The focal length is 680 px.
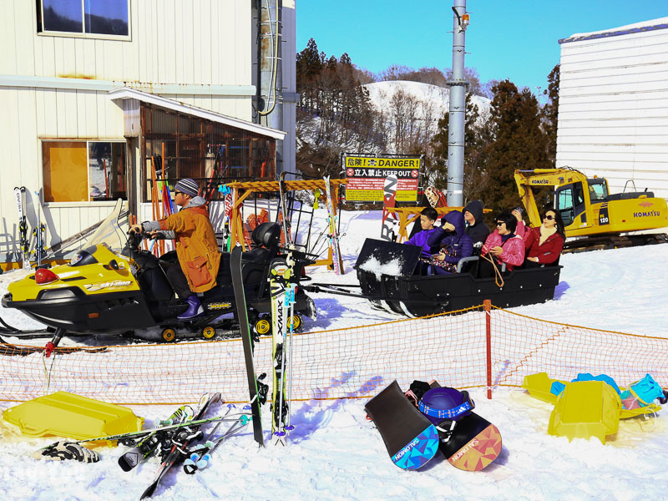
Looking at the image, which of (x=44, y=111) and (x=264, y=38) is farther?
(x=264, y=38)

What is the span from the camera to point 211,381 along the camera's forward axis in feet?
18.8

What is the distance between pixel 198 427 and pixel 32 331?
325cm

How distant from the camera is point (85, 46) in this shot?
12156 millimetres

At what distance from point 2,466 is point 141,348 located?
270 centimetres

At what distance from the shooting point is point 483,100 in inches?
2387

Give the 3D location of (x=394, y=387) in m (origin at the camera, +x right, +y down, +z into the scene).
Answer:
(0.41, 0.93, 4.63)

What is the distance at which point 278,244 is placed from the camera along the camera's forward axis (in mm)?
7819

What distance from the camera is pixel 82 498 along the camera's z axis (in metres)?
3.71

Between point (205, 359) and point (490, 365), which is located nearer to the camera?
point (490, 365)

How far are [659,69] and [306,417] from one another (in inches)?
725

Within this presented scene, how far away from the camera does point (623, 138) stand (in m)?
20.3

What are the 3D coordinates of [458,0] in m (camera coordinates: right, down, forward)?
(2.18, -4.36, 11.89)

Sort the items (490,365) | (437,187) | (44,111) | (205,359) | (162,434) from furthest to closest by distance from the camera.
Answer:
(437,187) → (44,111) → (205,359) → (490,365) → (162,434)

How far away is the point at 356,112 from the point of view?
43779 millimetres

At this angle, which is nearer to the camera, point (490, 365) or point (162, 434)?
point (162, 434)

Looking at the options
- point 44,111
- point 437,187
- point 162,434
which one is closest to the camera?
point 162,434

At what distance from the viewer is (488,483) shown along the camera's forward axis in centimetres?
394

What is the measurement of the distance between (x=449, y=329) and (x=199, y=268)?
110 inches

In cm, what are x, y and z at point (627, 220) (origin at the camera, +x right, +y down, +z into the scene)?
(649, -66, 1514)

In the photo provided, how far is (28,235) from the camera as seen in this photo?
1207 cm

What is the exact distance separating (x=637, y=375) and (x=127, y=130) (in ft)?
31.7

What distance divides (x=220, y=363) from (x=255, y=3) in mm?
11221
